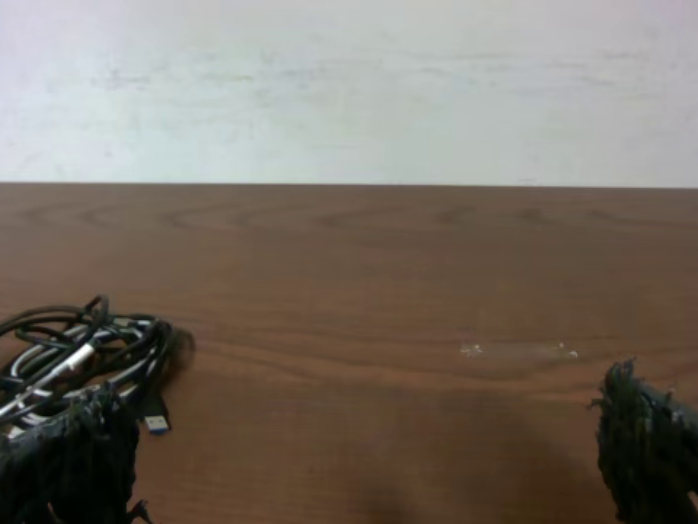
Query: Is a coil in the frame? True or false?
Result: True.
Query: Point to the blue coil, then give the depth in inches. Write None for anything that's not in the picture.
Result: None
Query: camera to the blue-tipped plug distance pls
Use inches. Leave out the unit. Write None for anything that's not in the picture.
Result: 12.3
